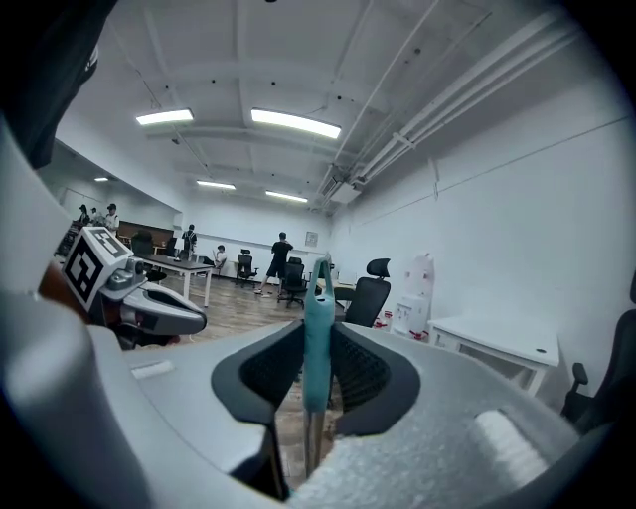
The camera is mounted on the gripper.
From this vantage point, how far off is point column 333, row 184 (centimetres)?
That's 316.4 cm.
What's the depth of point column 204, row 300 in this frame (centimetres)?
240.1 cm or so.
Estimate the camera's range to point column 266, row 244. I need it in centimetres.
495.5 cm.
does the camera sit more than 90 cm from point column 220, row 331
yes
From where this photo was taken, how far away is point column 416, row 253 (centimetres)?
That's 174.6 cm.
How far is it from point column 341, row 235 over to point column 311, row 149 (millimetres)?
approx 2475 mm
